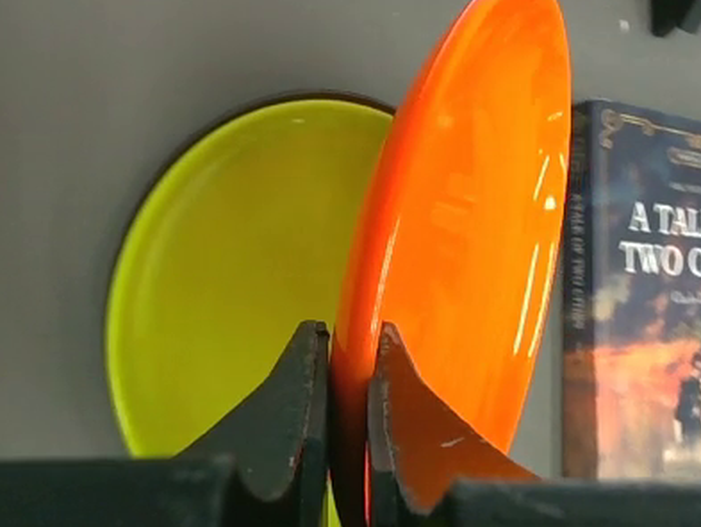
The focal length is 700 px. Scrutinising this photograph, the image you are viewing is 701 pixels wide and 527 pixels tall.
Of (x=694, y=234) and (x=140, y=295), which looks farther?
(x=694, y=234)

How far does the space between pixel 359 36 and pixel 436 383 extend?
0.140 metres

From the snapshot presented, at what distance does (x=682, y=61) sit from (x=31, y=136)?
0.332 metres

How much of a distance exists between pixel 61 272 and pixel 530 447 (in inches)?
8.05

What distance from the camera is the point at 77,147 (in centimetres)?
20.9

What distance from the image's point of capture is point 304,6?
0.252 metres

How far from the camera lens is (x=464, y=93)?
0.168 m

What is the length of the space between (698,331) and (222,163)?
249 mm

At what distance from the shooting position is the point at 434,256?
0.598ft

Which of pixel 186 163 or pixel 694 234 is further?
pixel 694 234

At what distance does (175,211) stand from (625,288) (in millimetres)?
206

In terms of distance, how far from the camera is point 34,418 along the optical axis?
199 millimetres

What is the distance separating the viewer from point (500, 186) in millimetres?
202

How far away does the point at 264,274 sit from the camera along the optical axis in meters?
0.218

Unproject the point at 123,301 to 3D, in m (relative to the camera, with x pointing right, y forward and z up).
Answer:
(-0.062, 0.191, -0.010)

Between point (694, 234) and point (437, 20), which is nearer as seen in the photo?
point (437, 20)

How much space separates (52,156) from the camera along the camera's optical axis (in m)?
0.205

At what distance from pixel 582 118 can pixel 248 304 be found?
0.183 metres

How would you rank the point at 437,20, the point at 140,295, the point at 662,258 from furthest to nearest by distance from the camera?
the point at 662,258
the point at 437,20
the point at 140,295

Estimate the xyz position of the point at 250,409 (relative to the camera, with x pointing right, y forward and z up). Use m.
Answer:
(-0.014, 0.097, -0.020)

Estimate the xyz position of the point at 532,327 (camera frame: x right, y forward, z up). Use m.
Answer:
(0.060, 0.231, -0.021)

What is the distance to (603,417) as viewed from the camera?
30.0 centimetres

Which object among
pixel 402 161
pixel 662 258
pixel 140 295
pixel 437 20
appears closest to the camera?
pixel 402 161
